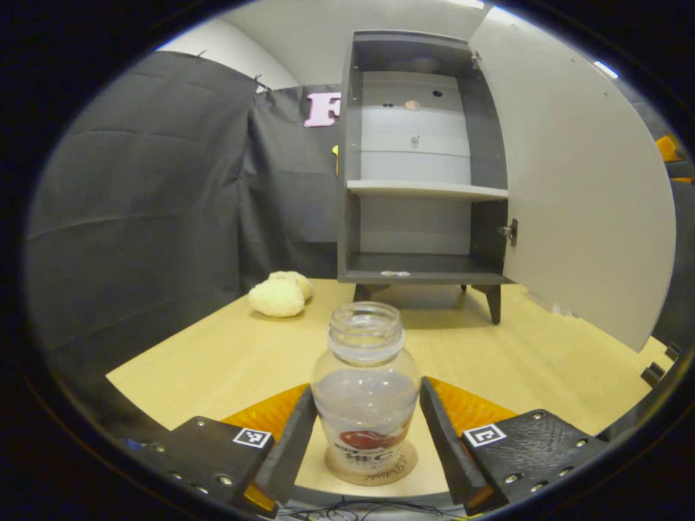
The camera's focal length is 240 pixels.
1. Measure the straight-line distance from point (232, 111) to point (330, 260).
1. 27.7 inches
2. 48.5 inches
2. 48.5 inches
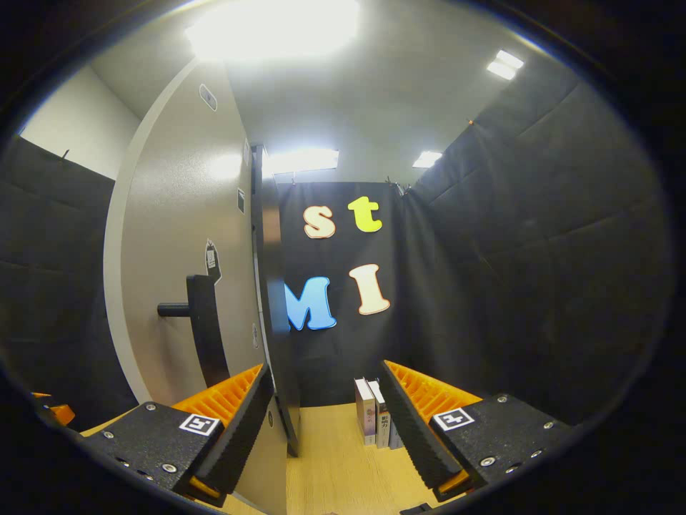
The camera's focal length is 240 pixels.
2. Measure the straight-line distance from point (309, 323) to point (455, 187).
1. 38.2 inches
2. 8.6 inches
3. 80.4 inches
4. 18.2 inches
1. 38.2 inches
